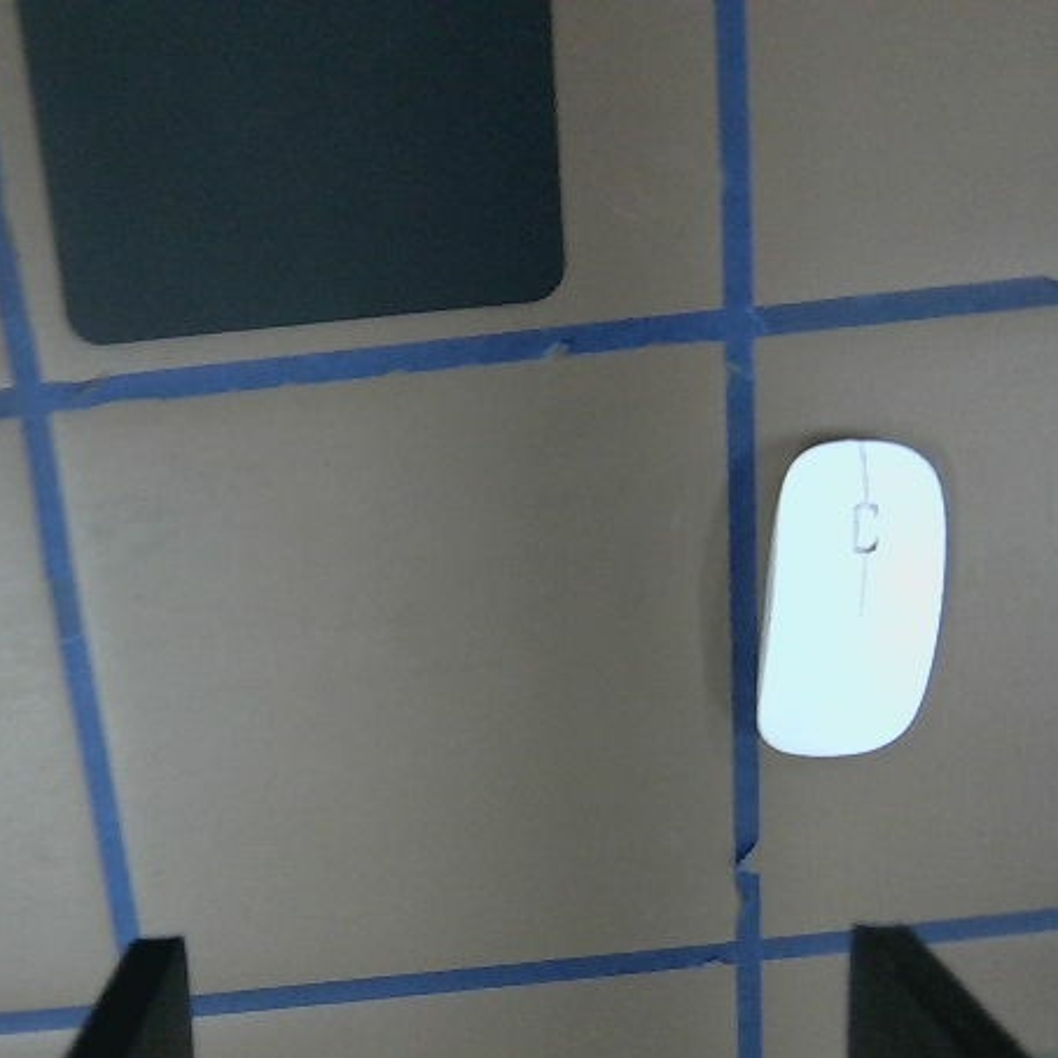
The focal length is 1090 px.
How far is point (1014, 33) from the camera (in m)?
0.340
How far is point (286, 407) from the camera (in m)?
0.367
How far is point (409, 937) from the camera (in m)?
0.420
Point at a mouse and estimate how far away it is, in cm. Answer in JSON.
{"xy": [855, 589], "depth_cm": 36.9}
